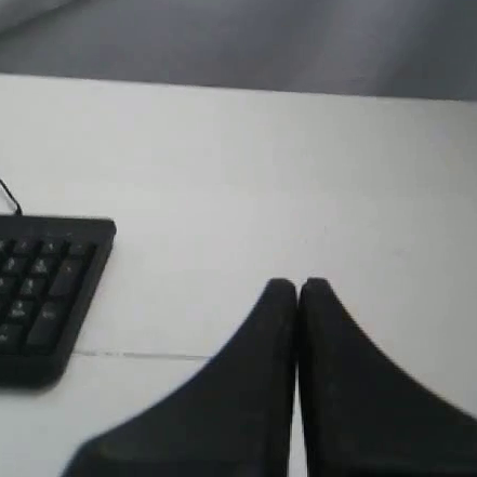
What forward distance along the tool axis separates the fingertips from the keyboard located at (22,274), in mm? 232 millimetres.
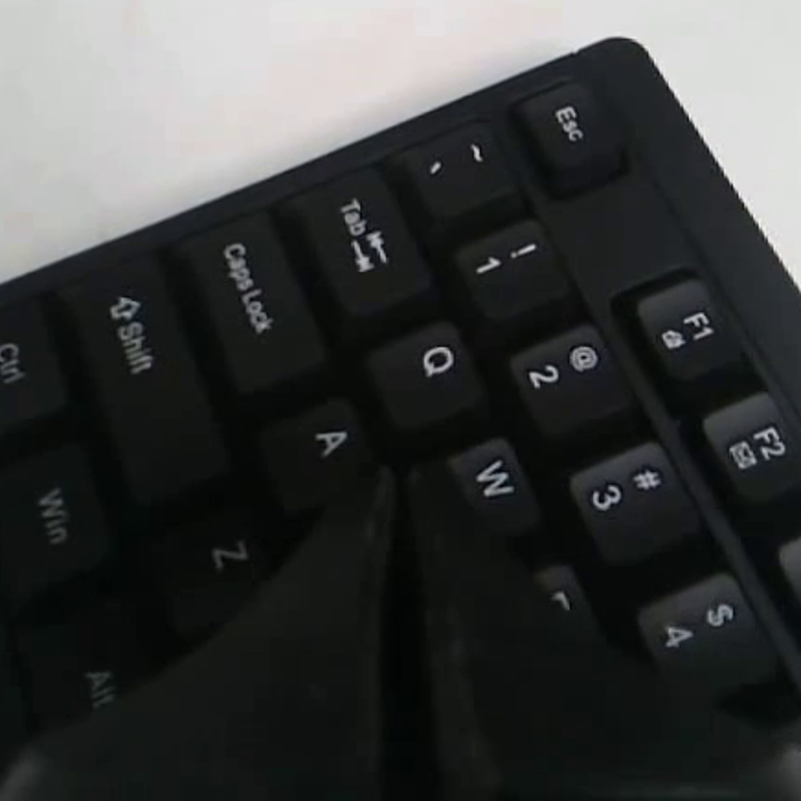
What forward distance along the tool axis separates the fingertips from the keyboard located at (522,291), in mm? 30 millimetres.
